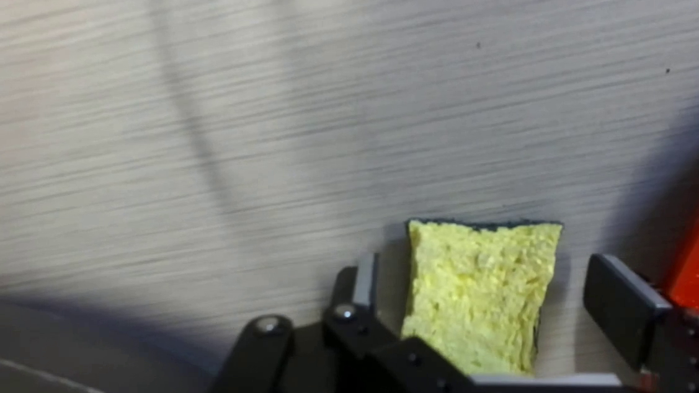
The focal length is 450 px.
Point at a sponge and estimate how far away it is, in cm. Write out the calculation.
Position in the image: (480, 285)
Edges: (408, 292), (544, 300)
Size in pixels = √((544 − 408)² + (300 − 292)²) = 136 px
Real size ≈ 4.7 cm
Depth = focal length × real size / size in pixels = 450 × 4.7 / 136 = 15.6 cm
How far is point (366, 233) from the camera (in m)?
0.169
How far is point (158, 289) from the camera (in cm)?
18.1
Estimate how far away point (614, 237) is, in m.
0.168
